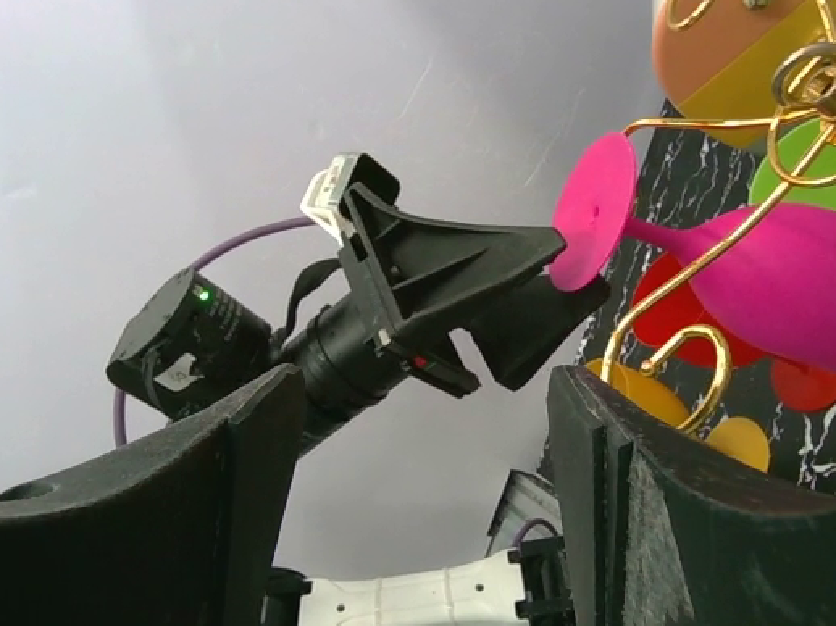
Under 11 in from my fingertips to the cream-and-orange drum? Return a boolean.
False
